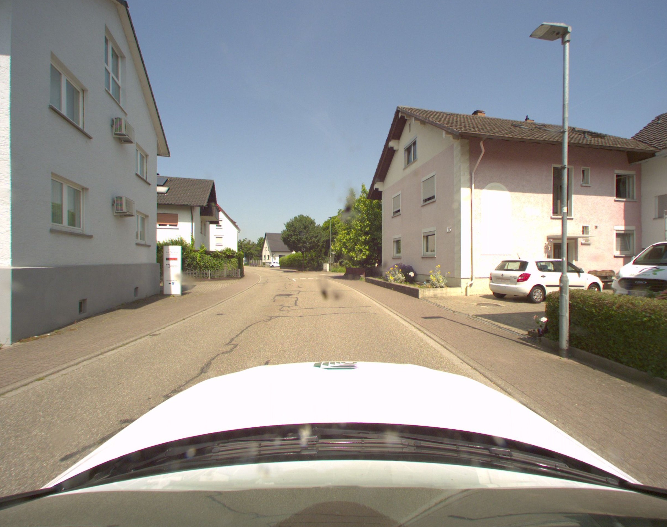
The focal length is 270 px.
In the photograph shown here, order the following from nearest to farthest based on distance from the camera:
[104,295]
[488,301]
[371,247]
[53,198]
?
[53,198], [104,295], [488,301], [371,247]

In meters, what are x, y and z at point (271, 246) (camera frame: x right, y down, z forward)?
(-17.18, -4.66, 74.30)

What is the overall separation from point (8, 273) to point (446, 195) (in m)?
13.4

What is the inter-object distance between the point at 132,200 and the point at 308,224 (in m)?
26.8

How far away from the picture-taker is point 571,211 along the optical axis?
478 inches

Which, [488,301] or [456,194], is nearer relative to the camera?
[488,301]

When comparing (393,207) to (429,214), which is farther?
(393,207)

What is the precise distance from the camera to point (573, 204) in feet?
39.7

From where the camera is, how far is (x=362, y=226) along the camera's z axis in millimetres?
19709

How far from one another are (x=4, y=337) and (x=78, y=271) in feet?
7.31

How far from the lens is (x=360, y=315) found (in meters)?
7.71

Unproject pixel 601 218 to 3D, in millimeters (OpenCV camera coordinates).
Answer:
(12397, -2043, 12376)

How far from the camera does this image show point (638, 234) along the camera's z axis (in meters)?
12.8

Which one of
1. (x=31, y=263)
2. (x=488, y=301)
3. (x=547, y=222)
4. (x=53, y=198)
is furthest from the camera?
(x=547, y=222)

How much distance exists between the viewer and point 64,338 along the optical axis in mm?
5457

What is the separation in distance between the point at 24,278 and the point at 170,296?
7069mm

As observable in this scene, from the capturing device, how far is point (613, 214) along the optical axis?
12547 millimetres

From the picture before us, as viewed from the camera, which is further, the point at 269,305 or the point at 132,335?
the point at 269,305

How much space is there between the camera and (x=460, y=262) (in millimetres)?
10976

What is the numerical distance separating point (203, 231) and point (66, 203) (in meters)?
25.2

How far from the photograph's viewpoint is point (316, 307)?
30.7 ft

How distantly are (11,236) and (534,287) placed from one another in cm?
1341

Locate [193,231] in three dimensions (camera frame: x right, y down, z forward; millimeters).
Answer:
(-12806, -2912, 24249)
